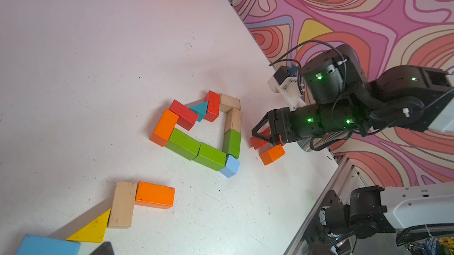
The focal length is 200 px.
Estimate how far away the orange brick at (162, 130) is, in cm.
36.6
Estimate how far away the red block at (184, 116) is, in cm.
38.0
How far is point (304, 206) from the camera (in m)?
0.509
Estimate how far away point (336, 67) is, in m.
0.296
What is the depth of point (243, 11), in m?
0.799
